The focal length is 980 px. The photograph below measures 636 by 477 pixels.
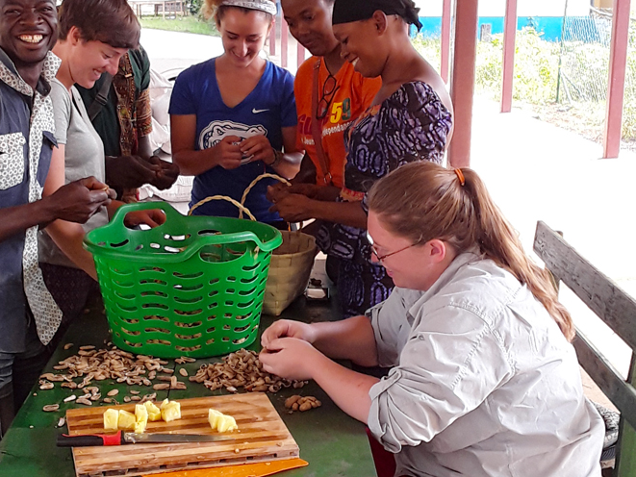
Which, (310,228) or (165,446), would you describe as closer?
(165,446)

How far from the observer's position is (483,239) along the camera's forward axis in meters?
2.28

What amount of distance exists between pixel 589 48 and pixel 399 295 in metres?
15.8

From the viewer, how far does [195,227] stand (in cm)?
292

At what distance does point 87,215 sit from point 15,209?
18 cm

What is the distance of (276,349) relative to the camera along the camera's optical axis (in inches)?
90.6

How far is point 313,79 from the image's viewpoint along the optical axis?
350 cm

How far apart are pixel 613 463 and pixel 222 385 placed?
1.38 metres

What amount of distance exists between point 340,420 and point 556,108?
688 inches

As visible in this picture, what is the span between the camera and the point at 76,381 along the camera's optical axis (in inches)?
90.6

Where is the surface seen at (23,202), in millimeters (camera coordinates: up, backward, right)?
(93, -2451, -751)

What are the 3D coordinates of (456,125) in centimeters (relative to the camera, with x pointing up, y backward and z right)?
(91, -804, 111)

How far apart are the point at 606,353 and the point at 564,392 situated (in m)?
3.42

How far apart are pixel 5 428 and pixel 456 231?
1.27 m

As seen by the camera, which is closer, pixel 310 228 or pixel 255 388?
pixel 255 388

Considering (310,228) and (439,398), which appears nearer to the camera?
(439,398)

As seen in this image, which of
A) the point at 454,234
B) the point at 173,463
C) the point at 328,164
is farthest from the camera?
the point at 328,164

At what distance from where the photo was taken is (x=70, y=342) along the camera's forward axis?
2.60 meters

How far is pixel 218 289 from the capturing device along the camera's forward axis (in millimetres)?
2365

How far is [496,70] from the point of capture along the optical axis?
22580mm

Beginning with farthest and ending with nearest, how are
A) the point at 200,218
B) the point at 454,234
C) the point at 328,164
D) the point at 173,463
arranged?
1. the point at 328,164
2. the point at 200,218
3. the point at 454,234
4. the point at 173,463

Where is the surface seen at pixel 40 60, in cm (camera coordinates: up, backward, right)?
(45, -245, -70)

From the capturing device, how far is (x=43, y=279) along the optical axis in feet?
8.85
